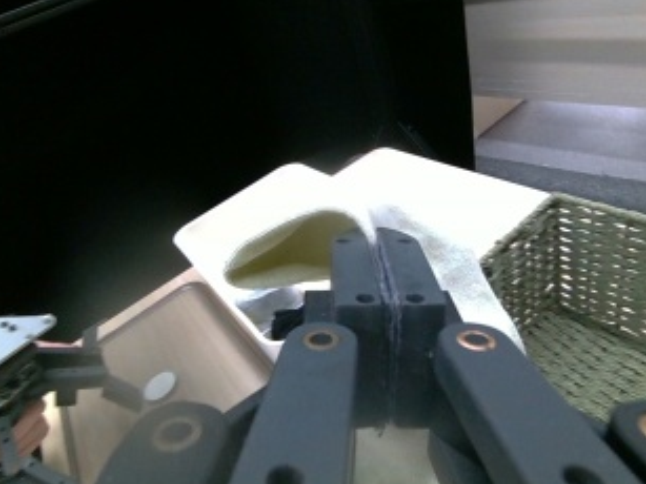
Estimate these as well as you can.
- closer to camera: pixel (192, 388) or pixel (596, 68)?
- Pixel (192, 388), it seems.
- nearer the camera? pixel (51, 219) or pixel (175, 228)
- That would be pixel (51, 219).
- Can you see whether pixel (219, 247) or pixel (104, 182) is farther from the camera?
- Farther: pixel (104, 182)
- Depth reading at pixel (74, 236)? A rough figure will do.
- Depth: 1.3 m.
